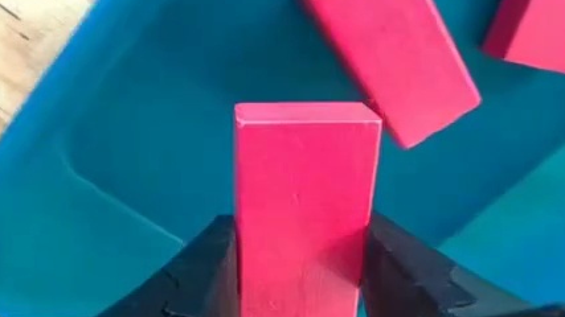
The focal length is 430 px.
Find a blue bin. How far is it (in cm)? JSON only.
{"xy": [101, 184], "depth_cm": 17.6}
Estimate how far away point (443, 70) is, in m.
0.133
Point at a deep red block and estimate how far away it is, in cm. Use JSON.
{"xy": [306, 143], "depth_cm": 8.4}
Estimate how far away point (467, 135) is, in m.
0.182
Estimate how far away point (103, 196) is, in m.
0.178
